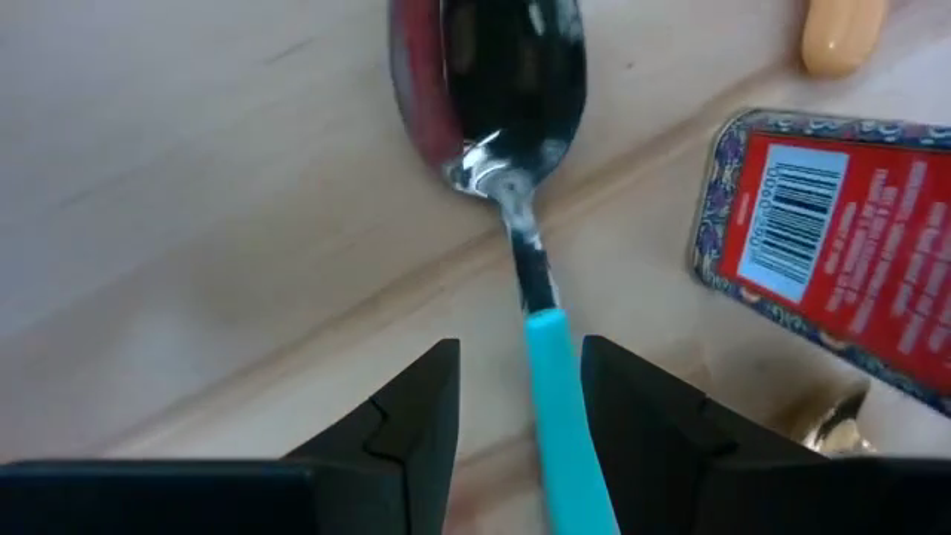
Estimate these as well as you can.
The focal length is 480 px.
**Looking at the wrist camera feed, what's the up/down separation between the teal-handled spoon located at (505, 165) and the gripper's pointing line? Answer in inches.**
Around 1.7in up, I think.

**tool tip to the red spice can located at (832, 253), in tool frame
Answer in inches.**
To get to the red spice can located at (832, 253): 2.1in right, 1.1in up and 0.5in back.

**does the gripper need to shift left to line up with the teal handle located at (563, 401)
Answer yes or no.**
no

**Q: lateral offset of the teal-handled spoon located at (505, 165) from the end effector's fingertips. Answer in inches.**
Looks like 0.2in left.

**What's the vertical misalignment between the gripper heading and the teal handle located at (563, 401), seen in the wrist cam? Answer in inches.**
Just 0.6in down.

